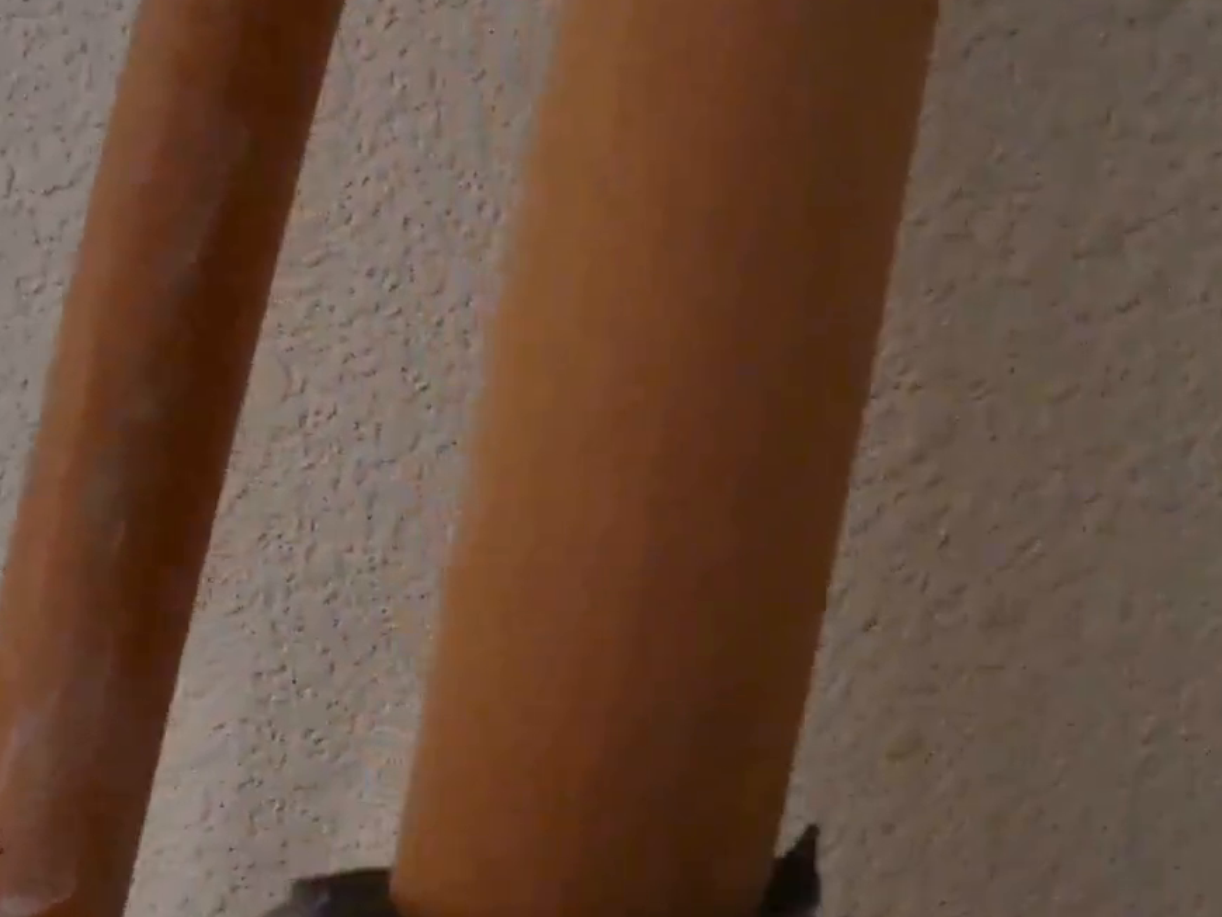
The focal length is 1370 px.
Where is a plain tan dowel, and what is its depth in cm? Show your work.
Pixel: (710, 202)
Edges: (489, 348), (860, 416)
Size in the image = √((860 - 489)² + (416 - 348)²) = 377 px
Physical size ≈ 2.8 cm
Distance = focal length × physical size / size in the image = 1370 × 2.8 / 377 = 10.2 cm
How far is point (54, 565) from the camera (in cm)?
16.2
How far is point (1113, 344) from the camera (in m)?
0.225
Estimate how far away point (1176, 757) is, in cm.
23.7
